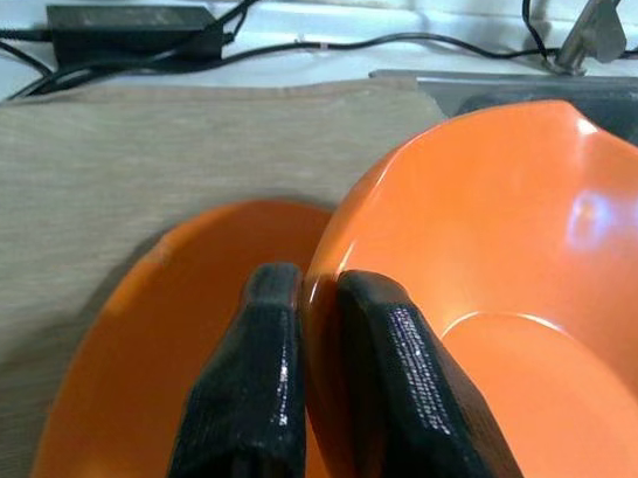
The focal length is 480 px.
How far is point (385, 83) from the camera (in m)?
0.398
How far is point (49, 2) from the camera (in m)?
0.373
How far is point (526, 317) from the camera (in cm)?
18.0
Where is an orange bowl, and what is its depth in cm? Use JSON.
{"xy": [514, 313], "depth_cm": 18.0}
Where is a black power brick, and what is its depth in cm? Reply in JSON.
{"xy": [85, 33], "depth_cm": 34.7}
